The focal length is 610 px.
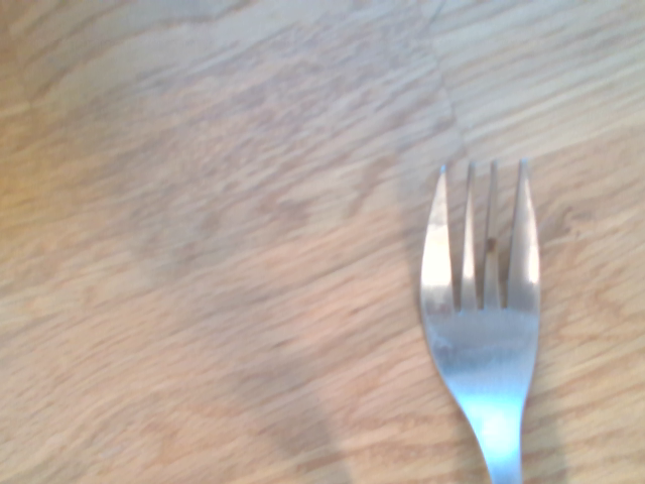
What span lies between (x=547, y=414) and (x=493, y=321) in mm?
24

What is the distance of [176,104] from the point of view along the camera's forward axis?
0.139 metres

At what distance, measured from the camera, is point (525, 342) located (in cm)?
13.4

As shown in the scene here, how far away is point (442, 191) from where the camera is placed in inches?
5.45

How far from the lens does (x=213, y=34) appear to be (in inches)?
5.53

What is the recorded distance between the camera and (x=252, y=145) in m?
0.139

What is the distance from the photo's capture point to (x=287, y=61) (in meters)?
0.140

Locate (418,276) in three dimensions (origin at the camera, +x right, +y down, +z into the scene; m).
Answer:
(0.021, 0.009, 0.137)

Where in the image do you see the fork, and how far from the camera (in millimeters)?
(483,323), 135 millimeters

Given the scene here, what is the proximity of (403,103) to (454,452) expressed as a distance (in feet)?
0.258

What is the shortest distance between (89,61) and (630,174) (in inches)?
4.92

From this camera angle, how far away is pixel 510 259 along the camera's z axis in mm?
137

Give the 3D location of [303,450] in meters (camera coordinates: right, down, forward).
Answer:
(-0.004, 0.047, 0.136)

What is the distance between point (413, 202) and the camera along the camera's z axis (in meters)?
0.138

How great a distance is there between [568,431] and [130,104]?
0.122m
